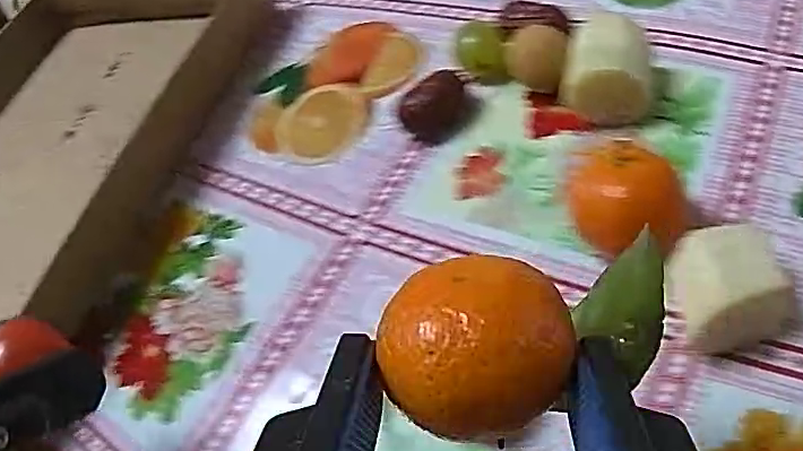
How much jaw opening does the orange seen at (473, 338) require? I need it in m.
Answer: 0.034 m
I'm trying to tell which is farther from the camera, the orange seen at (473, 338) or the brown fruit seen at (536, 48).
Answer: the brown fruit
